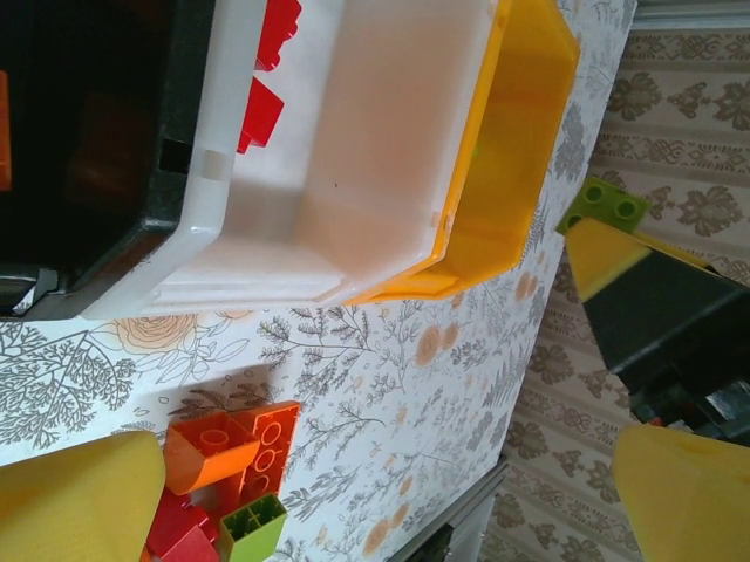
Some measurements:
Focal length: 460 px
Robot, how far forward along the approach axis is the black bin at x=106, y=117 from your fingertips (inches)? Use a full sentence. Projected onto the approach axis, the distance from the fingertips to the black bin at x=106, y=117 comes to 1.7 inches.
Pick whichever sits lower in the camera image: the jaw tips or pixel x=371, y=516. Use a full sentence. Pixel x=371, y=516 is lower in the camera image.
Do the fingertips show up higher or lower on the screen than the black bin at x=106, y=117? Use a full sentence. The fingertips are lower in the picture.
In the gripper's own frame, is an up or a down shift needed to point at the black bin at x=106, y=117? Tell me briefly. Move up.
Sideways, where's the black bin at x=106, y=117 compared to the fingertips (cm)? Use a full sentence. Seen from the wrist camera, the black bin at x=106, y=117 is offset from the fingertips by 6.7 centimeters to the left.
